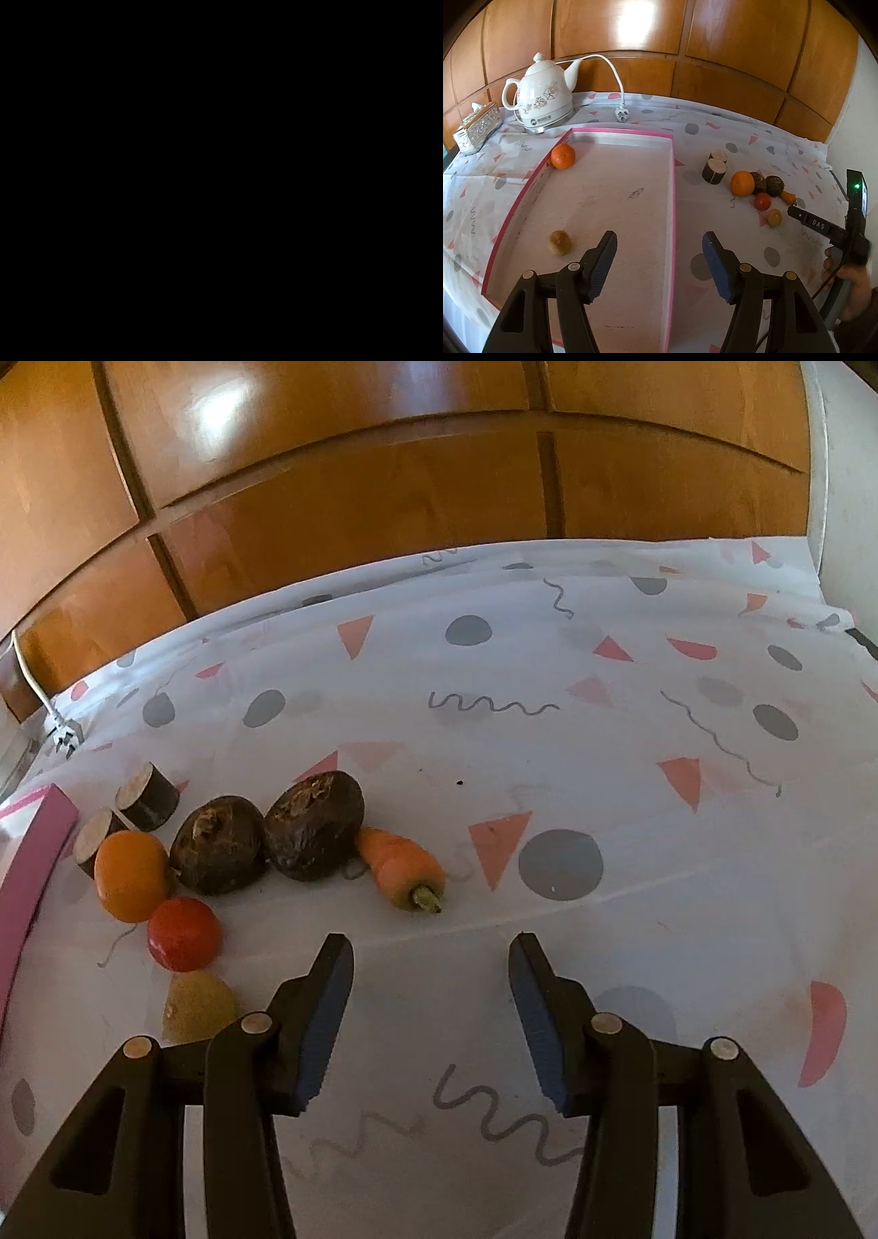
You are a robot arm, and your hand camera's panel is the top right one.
How far away from the viewer does the white teapot seen at x=545, y=95 sit? Round it. Write numbers in words.
Answer: ten inches
Which one is closer up, the small orange seen at x=563, y=156 or the kiwi seen at x=561, y=242?
Answer: the kiwi
How do the worktop seen at x=728, y=130 and the spot at pixel x=701, y=277 compare, which is closer to the camera?
Answer: the spot at pixel x=701, y=277
distance the kiwi seen at x=561, y=242 and the small orange seen at x=563, y=156
Round it. Write numbers in words.
Answer: five inches
